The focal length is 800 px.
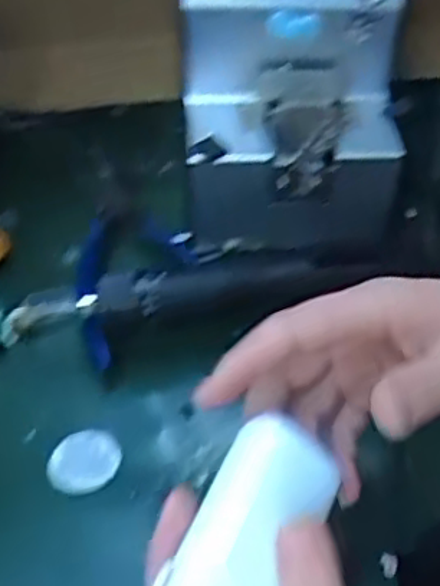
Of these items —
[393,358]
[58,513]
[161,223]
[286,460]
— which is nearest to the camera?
[286,460]

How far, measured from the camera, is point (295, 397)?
340 millimetres

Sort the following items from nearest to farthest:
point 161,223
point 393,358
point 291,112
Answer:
point 393,358 < point 291,112 < point 161,223

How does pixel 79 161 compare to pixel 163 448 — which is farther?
pixel 79 161

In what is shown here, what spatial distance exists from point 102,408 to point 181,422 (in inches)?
1.76

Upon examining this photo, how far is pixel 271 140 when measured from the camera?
452mm

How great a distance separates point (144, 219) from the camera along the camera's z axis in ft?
1.700

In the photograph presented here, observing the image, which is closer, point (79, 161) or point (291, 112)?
point (291, 112)

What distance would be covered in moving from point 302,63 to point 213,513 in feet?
0.931

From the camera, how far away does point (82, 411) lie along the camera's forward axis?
0.440 m

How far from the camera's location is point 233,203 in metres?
0.478

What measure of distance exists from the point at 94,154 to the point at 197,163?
125 mm

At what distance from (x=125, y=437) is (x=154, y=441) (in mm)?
15

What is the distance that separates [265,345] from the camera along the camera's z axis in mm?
307

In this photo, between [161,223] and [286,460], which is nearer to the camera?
[286,460]

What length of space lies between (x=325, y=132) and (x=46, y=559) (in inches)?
10.71

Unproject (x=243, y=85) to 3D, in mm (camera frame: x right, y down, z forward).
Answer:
(14, -122, 478)

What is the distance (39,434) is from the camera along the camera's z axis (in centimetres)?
42.9

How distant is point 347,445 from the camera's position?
1.130ft

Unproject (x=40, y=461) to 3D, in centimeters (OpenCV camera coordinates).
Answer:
(-9.2, 8.8, 42.2)

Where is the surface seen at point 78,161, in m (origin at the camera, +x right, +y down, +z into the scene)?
(-0.094, -0.087, 0.547)

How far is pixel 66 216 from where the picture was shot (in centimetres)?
52.8

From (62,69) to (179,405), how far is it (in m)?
0.314
